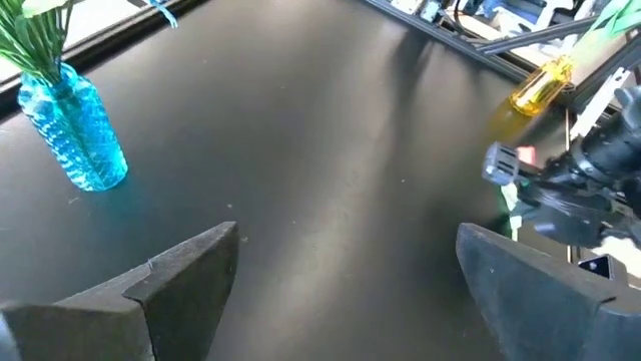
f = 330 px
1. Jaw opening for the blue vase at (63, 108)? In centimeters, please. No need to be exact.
around 6 centimeters
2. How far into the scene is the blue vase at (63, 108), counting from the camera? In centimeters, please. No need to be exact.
around 26 centimeters
